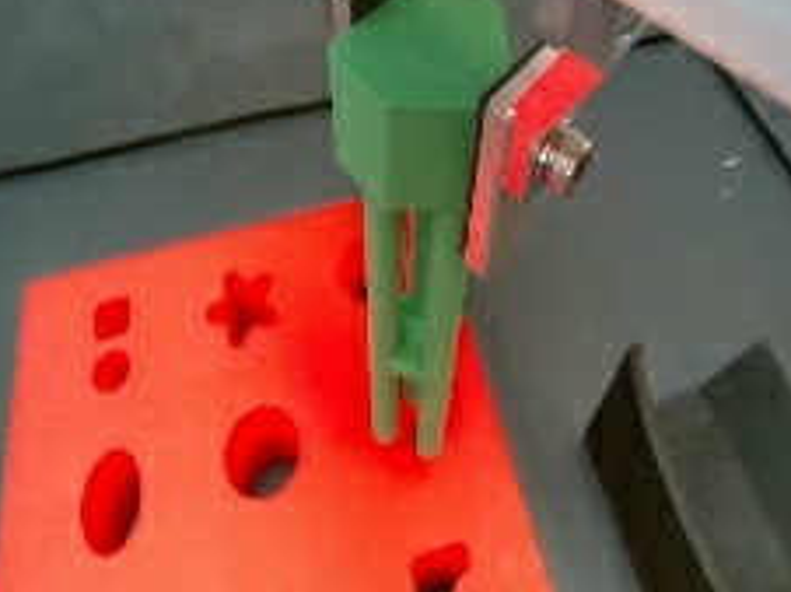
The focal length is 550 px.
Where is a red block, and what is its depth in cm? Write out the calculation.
Position in the image: (204, 527)
Endpoints: (8, 469), (512, 469)
Span in the image = 512 - 8 = 504 px
Physical span ≈ 23.2 cm
Distance from the camera = focal length · physical span / span in the image = 550 · 23.2 / 504 = 25.3 cm
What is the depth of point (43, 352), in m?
0.278
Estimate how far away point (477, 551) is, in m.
0.237
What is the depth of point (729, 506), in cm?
29.1
